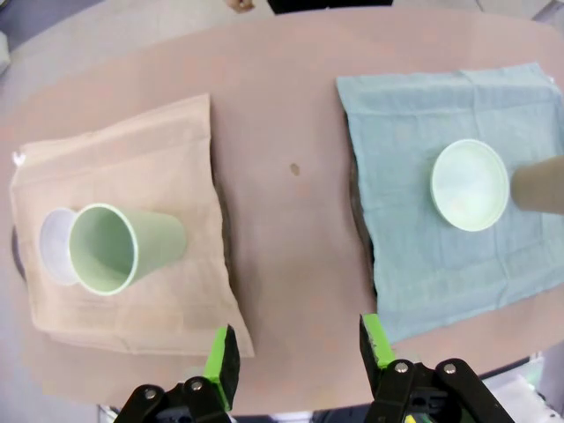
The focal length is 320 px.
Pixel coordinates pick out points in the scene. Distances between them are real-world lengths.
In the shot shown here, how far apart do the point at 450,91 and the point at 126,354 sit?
620 mm

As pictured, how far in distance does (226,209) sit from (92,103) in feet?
0.879

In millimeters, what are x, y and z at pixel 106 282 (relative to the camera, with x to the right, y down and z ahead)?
(-166, 63, 278)

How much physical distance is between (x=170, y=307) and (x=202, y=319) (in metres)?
0.046

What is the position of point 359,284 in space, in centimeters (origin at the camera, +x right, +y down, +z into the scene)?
(11.5, 9.1, 42.7)

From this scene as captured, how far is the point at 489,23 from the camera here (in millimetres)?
417

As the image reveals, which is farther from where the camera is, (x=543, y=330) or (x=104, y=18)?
(x=104, y=18)

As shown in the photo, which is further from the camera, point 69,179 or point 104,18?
point 104,18

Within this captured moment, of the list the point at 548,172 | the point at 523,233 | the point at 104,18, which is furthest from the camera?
the point at 104,18

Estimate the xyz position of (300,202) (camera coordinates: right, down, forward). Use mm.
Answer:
(33, -21, 422)

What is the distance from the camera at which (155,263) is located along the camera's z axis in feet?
1.016

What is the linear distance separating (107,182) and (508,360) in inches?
28.63

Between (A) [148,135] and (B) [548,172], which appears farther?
(A) [148,135]

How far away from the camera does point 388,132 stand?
406 mm

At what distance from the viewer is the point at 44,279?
40.3 cm

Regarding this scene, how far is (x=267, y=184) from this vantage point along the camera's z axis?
42.1 cm

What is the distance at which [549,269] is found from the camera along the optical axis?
0.361 m

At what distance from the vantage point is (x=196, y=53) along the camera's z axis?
0.412 m

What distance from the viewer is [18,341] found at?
0.415 metres

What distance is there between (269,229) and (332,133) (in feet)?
0.512

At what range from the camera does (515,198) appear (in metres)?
0.361

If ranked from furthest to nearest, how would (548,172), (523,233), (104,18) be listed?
(104,18), (523,233), (548,172)

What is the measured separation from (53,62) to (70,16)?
11.06 inches
